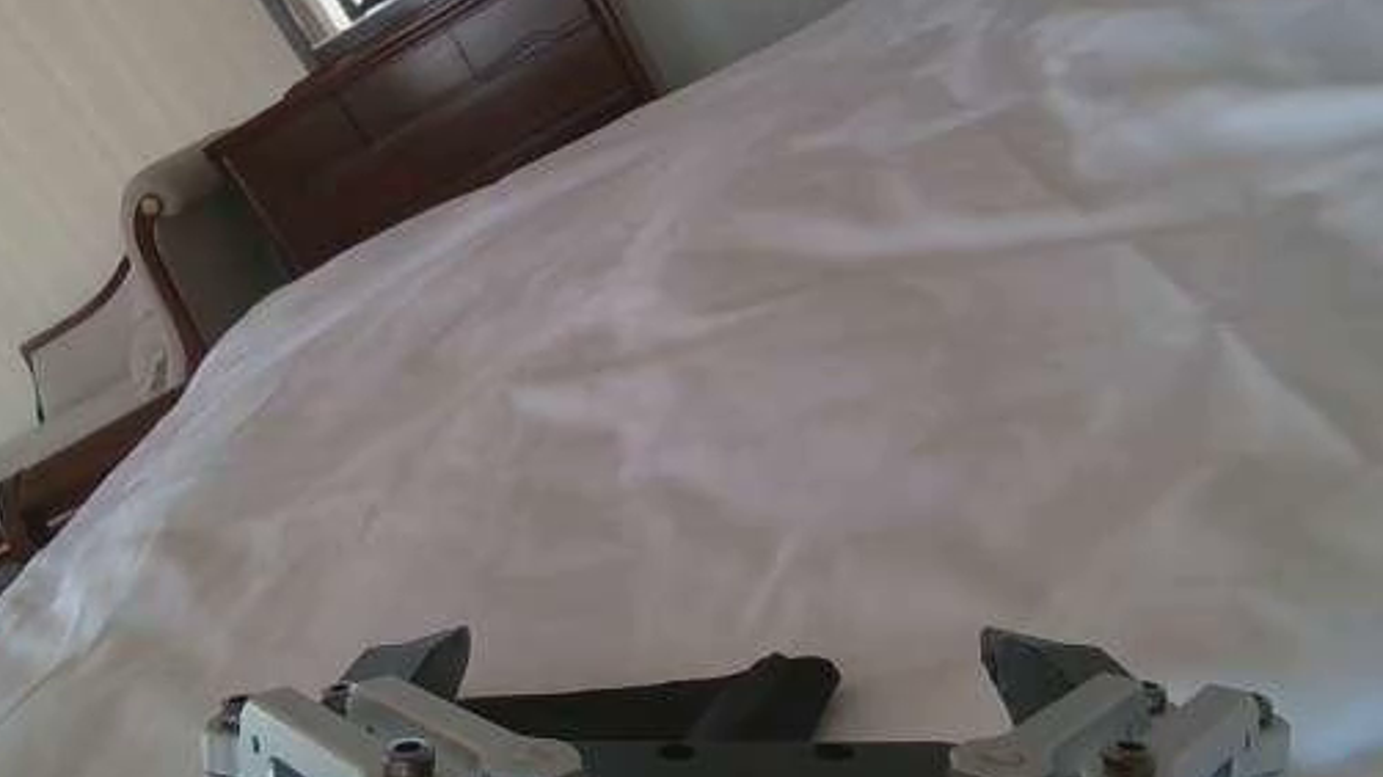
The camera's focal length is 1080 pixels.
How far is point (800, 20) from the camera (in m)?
3.25
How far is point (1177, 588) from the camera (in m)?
0.30
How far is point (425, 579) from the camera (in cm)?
52.0
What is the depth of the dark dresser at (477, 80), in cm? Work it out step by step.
Physical span ≈ 114.2 cm
Opposite edges: (248, 199), (613, 11)
Span in pixels = √((613 - 248)² + (199 - 11)²) = 411 px
Distance = focal length × physical span / span in pixels = 1080 × 114.2 / 411 = 300.1 cm
